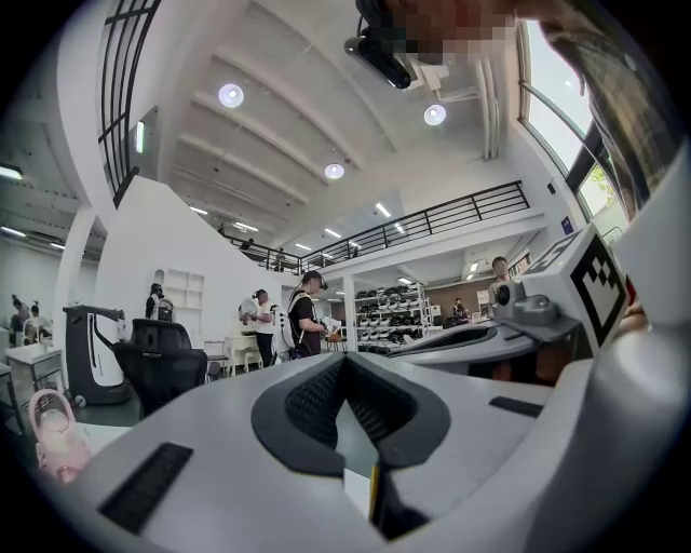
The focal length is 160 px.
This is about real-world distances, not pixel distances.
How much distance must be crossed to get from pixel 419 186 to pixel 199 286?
5.737 metres

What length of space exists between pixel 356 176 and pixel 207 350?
6250mm

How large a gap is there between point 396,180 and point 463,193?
1959mm

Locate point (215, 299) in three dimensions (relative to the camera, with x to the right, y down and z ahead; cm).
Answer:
(-245.8, 47.4, 264.4)

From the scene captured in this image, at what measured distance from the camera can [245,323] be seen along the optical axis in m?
3.081

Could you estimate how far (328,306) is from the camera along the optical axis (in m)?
7.387

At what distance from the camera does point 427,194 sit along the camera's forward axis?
3892 millimetres

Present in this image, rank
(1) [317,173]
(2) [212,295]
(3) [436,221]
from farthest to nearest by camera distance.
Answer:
(1) [317,173]
(3) [436,221]
(2) [212,295]

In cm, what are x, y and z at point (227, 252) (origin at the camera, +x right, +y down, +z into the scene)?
(-251.3, -49.5, 307.8)

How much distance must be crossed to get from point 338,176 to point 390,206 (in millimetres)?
2451

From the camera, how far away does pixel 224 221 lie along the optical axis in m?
5.866

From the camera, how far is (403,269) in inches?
190.34

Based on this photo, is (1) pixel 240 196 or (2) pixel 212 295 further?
(1) pixel 240 196

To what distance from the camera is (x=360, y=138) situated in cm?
396.5

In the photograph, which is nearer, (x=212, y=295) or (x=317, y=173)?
(x=212, y=295)

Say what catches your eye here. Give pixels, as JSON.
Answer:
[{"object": "thin yellow strip", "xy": [374, 491]}]

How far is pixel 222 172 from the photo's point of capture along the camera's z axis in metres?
4.188

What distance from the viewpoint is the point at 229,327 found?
276.5 centimetres
